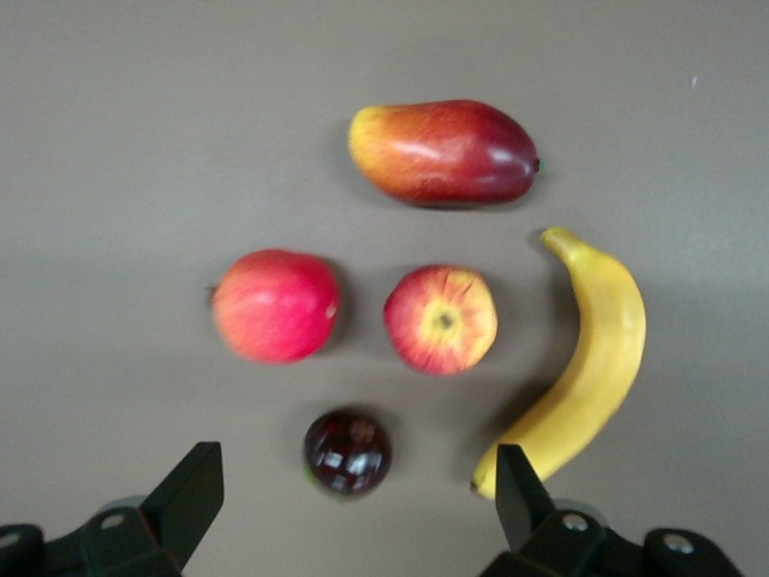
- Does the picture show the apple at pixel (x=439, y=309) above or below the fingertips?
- above
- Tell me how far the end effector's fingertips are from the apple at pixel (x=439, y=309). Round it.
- 5 inches
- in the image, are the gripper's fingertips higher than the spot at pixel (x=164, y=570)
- yes
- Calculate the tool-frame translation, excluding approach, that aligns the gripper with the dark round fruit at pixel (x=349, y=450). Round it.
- left by 1 inch and down by 2 inches
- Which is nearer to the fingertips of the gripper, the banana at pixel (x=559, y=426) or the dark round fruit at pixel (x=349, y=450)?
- the dark round fruit
